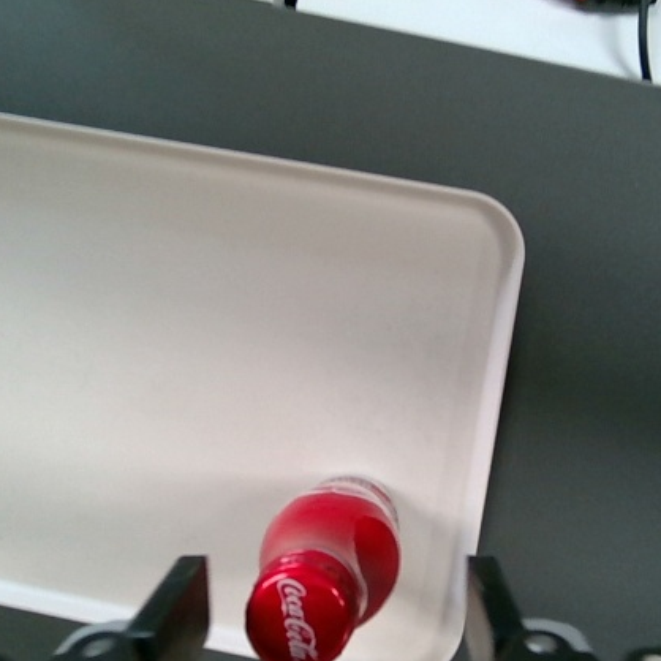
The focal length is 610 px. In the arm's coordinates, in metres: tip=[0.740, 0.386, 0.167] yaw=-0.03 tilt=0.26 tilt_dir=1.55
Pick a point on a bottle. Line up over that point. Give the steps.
Bottle: pixel (331, 544)
Going straight down, the gripper lands at: (333, 570)
Gap right in the picture ~ -0.001 m
Gap up in the picture ~ 0.005 m
Picture right, in the arm's axes = (cos(yaw), sin(yaw)) = (cos(-0.03), sin(-0.03)) = (1.000, -0.030)
Picture up, in the arm's axes = (-sin(yaw), cos(yaw)) = (0.030, 1.000)
Move = gap right * picture right + gap up * picture up = -0.001 * (1.000, -0.030) + 0.005 * (0.030, 1.000) = (-0.001, 0.005) m
New position = tip + move = (0.740, 0.386) + (-0.001, 0.005) = (0.739, 0.391) m
Distance to move = sqrt((-0.001)**2 + 0.005**2) = 0.005 m
Lined up to begin with (within 0.02 m)? 0.005 < 0.02, so yes
